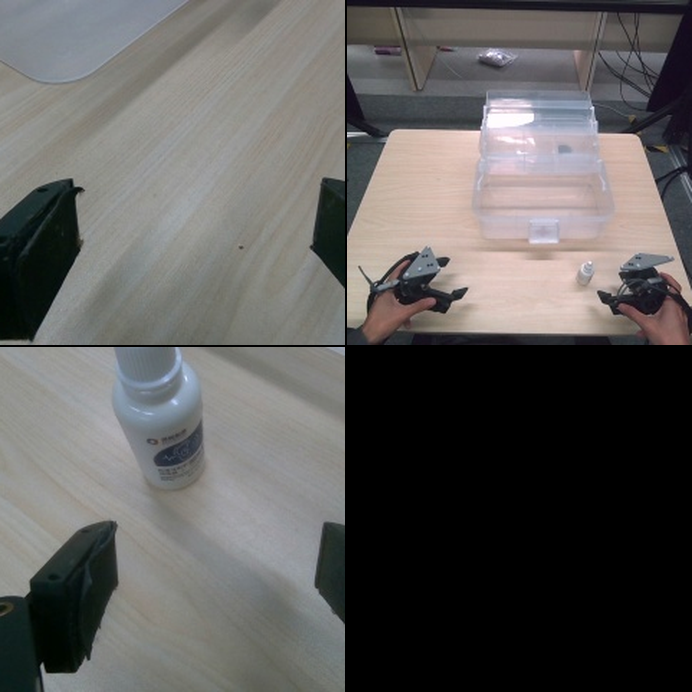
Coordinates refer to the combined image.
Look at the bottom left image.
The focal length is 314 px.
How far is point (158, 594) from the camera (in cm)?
13.4
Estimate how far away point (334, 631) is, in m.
0.124
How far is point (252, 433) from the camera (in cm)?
15.3
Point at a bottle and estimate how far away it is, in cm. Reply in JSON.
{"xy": [163, 418], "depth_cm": 9.9}
